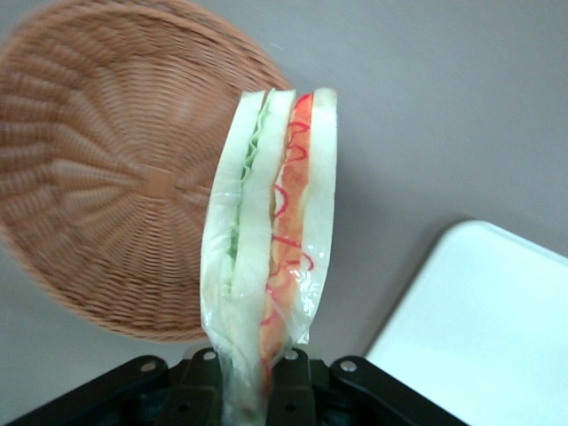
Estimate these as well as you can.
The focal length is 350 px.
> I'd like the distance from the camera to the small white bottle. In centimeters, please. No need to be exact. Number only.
no small white bottle visible
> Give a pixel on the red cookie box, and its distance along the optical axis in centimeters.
red cookie box not found
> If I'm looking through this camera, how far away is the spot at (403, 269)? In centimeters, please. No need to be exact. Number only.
34
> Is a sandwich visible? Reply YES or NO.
YES
